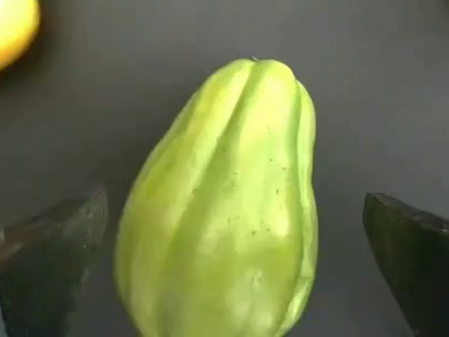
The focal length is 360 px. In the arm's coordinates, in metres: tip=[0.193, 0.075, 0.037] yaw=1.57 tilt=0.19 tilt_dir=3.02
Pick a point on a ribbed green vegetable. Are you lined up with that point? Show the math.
Ribbed green vegetable: pixel (227, 206)
Going straight down, the gripper lands at: (241, 202)
Offset right in the image: about -0.006 m
Offset up in the image: about 0.002 m
Image right, in the arm's axes = (cos(yaw), sin(yaw)) = (cos(1.57), sin(1.57)) = (0.001, 1.000)
Image up, in the arm's axes = (-sin(yaw), cos(yaw)) = (-1.000, 0.001)
Move = offset right * image right + offset up * image up = -0.006 * (0.001, 1.000) + 0.002 * (-1.000, 0.001) = (-0.002, -0.006) m
New position = tip + move = (0.193, 0.075) + (-0.002, -0.006) = (0.191, 0.069) m
Length of the move = sqrt((-0.002)^2 + (-0.006)^2) = 0.006 m
Lined up (within 0.02 m)? 0.006 < 0.02, so yes
